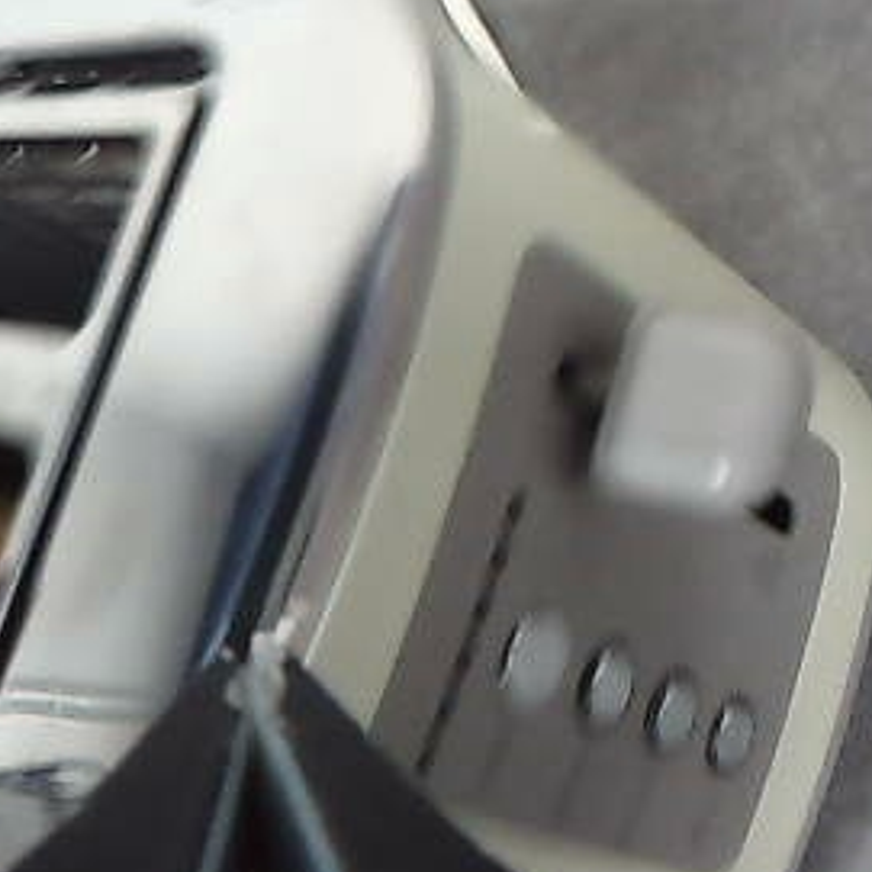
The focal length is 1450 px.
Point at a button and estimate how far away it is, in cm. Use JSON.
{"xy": [535, 654], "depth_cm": 22.0}
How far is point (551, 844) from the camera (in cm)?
23.4
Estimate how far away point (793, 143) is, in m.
0.364
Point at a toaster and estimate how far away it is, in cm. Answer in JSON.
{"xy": [313, 355], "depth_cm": 19.5}
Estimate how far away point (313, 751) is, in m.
0.108
